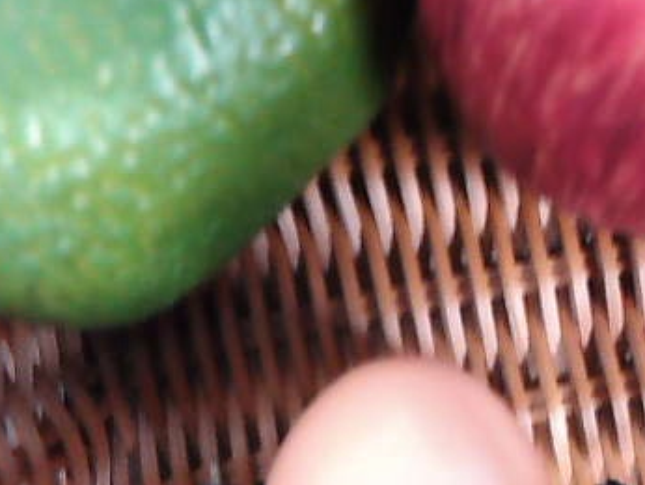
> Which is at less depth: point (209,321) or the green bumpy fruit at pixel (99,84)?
green bumpy fruit at pixel (99,84)
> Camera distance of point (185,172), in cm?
10.2
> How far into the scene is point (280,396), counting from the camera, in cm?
14.4
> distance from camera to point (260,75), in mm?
99
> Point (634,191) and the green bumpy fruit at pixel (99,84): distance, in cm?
5.7
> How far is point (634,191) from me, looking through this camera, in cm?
8.6
